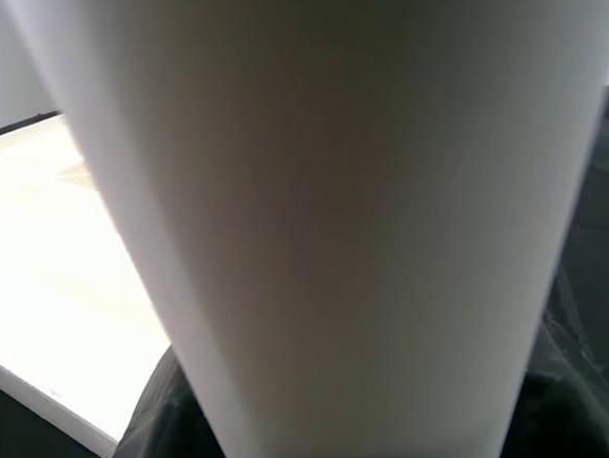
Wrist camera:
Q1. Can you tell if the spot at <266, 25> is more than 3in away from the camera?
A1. No.

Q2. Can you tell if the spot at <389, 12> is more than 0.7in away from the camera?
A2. Yes.

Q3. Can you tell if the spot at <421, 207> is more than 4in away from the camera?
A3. No.

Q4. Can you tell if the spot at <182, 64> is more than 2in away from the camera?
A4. No.

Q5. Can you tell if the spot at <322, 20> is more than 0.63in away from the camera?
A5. Yes.

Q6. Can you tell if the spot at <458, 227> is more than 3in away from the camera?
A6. No.

